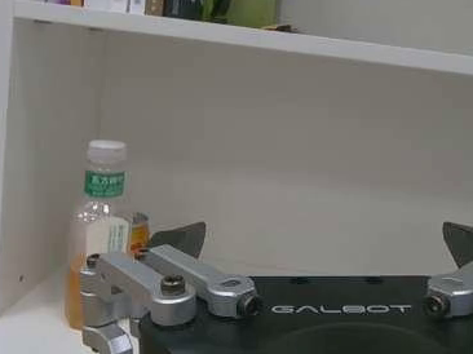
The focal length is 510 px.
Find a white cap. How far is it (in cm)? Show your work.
Position in the image: (104, 153)
Opposite edges: (87, 151), (126, 151)
Apparent size = 126 - 87 = 39 px
Real size: about 4.0 cm
Distance from the camera = focal length * real size / apparent size = 510 * 4.0 / 39 = 52.3 cm
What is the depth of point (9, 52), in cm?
51.8
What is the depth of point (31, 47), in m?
0.554
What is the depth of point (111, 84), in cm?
76.3
